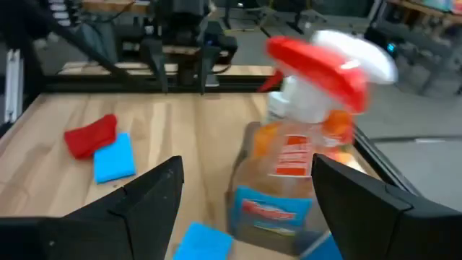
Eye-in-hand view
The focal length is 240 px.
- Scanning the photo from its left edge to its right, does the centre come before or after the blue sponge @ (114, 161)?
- after
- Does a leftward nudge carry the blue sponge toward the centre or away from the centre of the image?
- away from the centre
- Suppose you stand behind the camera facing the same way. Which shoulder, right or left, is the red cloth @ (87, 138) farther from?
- right
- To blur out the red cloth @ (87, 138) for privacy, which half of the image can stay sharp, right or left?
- right
